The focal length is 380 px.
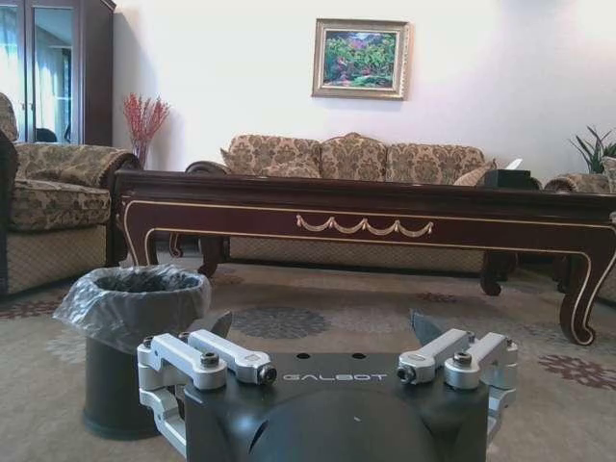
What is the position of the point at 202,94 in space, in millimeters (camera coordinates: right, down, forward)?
(-889, -1227, 3314)

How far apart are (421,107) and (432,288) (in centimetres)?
183.2

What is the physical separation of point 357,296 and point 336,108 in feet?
6.69

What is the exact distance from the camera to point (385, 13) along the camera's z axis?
3173 millimetres

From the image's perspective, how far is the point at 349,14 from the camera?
3.19 metres

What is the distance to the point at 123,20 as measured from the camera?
10.832 ft

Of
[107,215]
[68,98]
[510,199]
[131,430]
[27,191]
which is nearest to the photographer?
[131,430]

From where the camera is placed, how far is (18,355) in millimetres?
958

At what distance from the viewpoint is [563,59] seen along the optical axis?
10.197 feet

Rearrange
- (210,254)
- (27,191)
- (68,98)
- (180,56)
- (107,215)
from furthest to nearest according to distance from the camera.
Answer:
(180,56), (68,98), (210,254), (107,215), (27,191)

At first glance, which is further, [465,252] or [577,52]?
[577,52]

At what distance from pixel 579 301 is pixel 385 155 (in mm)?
1982

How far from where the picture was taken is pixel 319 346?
1133 millimetres

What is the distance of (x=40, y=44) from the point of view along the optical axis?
299.5 cm

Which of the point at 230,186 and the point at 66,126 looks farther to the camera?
the point at 66,126

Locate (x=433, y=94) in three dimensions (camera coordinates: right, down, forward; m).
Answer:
(1.109, -1.185, 3.197)

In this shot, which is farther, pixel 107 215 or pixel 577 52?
pixel 577 52

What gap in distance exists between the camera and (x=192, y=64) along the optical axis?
3298 mm

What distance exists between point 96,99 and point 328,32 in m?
2.04

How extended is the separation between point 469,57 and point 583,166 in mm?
1329

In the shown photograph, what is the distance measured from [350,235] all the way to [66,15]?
3.15 metres

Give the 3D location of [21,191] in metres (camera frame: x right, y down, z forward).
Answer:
(-1.006, -0.153, 1.333)

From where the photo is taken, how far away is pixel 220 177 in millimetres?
1234
